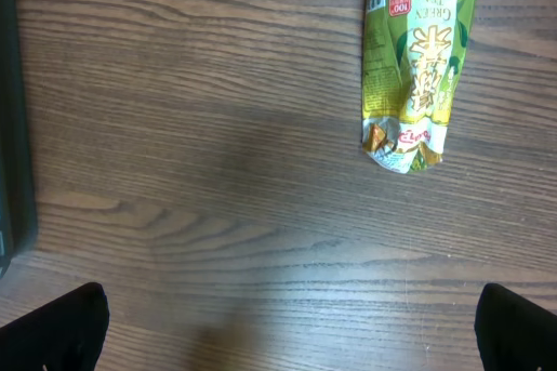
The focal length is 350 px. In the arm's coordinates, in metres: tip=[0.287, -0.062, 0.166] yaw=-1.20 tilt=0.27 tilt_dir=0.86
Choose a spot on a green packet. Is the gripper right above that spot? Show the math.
Green packet: pixel (420, 14)
Where the gripper would land: (315, 174)
Error right in the picture ≈ 0.056 m
Error up in the picture ≈ 0.100 m
Picture right, in the arm's axes = (cos(yaw), sin(yaw)) = (cos(-1.20), sin(-1.20)) = (0.362, -0.932)
Picture up, in the arm's axes = (-sin(yaw), cos(yaw)) = (0.932, 0.362)
Move = error right × picture right + error up × picture up = 0.056 × (0.362, -0.932) + 0.100 × (0.932, 0.362) = (0.113, -0.016) m
Target = tip + move = (0.287, -0.062) + (0.113, -0.016) = (0.400, -0.078) m
Length of the move = √(0.113² + (-0.016)²) = 0.114 m
Lined up (within 0.02 m)? 0.114 ≥ 0.02, so no
